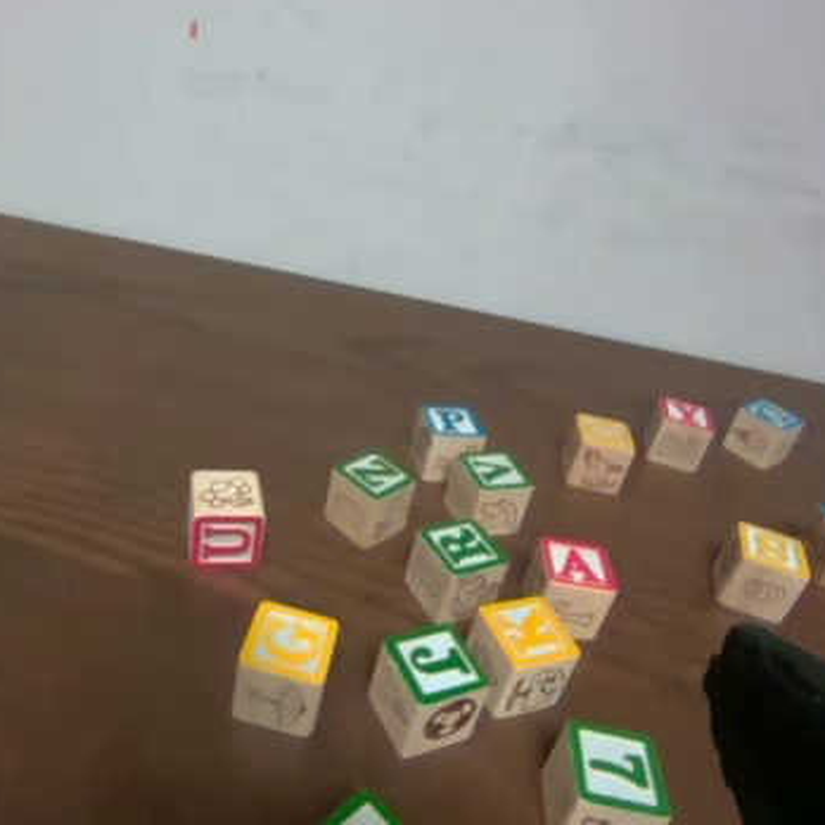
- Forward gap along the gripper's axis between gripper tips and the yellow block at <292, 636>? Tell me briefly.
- About 13.6cm along the axis.
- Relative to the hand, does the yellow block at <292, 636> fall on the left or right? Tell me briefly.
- From what I can see, left.
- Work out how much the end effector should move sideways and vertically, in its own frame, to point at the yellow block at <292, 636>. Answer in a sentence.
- Go 1.4cm to the left and 12.2cm down.
